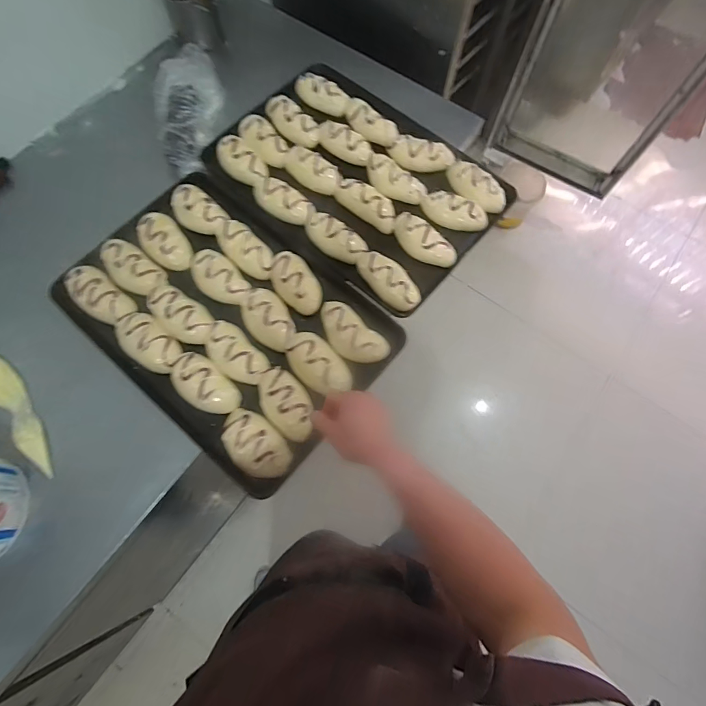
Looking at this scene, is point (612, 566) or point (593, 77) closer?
point (612, 566)

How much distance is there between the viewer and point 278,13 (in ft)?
3.499

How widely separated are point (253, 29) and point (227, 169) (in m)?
0.493

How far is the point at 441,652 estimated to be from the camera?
1.055 ft

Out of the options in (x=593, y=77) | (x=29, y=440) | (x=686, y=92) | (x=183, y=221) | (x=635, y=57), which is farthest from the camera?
(x=635, y=57)

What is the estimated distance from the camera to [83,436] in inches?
29.07

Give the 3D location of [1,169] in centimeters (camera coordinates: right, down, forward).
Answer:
(-79.6, -41.5, 92.5)

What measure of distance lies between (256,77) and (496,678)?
136.2cm

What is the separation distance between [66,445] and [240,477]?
1.076ft

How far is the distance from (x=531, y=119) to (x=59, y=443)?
223.9 centimetres

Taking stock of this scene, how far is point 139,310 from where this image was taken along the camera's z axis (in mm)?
787

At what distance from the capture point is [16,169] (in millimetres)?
918

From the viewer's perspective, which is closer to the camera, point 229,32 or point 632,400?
point 229,32

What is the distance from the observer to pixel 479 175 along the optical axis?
2.843 ft

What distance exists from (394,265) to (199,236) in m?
0.413

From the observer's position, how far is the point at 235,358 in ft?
2.426

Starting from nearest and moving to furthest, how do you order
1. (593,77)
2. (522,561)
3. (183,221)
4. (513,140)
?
(522,561) → (183,221) → (513,140) → (593,77)

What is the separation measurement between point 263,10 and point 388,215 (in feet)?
2.268

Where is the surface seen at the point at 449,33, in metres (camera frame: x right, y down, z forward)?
(0.228, -0.756, 0.970)

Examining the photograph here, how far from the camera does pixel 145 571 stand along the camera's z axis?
3.058 feet

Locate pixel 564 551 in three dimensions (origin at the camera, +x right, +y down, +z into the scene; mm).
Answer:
(753, 706, 1454)

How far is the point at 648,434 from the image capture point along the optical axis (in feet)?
4.846

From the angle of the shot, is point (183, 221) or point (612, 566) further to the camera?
point (612, 566)
